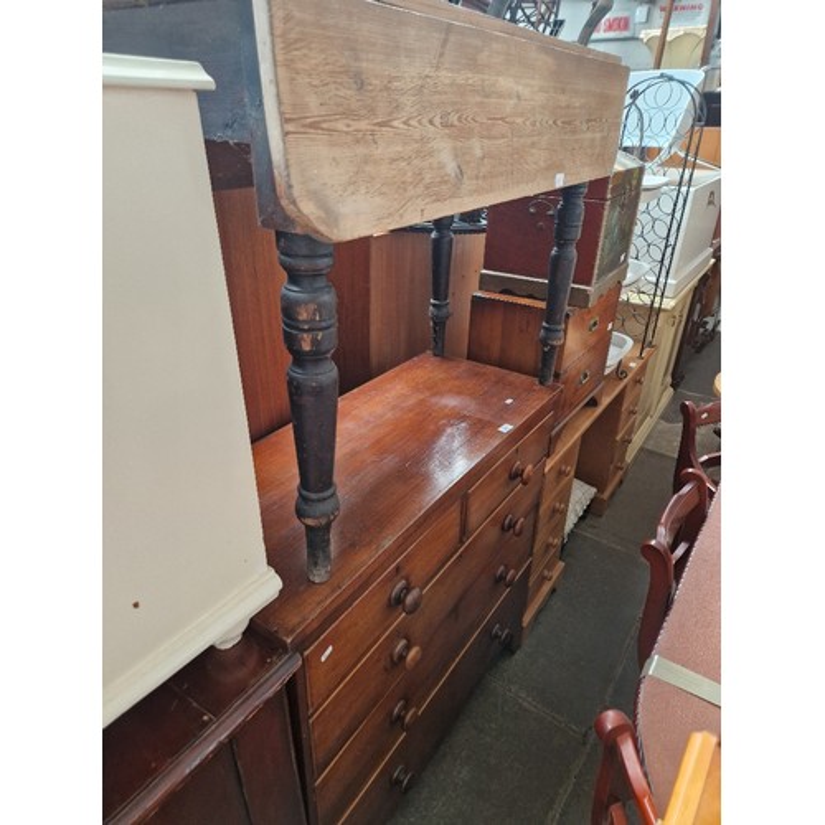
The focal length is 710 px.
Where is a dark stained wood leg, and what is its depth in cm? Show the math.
Position in the image: (312, 388)
Edge pixels: (306, 236), (322, 579)
Span in the image = √((322 - 306)² + (579 - 236)²) = 343 px
Physical span ≈ 43.8 cm
Distance from the camera = focal length × physical span / span in the image = 710 × 43.8 / 343 = 90.7 cm
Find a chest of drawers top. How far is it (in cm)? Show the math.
Position in the image: (391, 476)
Edge pixels: (256, 617), (504, 370)
Span in the image = √((504 - 256)² + (617 - 370)²) = 350 px
Physical span ≈ 65.3 cm
Distance from the camera = focal length × physical span / span in the image = 710 × 65.3 / 350 = 132.5 cm
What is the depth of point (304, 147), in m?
0.767
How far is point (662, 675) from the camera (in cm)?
118.0
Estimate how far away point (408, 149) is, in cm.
88.9
